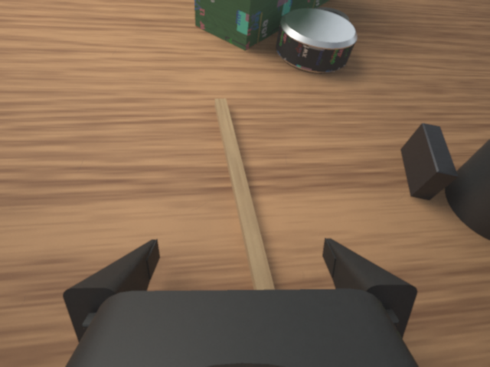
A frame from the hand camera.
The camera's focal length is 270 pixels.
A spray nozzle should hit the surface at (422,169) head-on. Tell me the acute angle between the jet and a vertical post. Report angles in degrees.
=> 90
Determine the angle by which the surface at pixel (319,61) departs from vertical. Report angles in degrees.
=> 0
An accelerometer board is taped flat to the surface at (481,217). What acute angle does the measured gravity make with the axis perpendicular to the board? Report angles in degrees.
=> 86
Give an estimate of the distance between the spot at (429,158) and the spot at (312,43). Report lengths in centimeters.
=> 15.9
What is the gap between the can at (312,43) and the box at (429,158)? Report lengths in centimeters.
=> 11.6
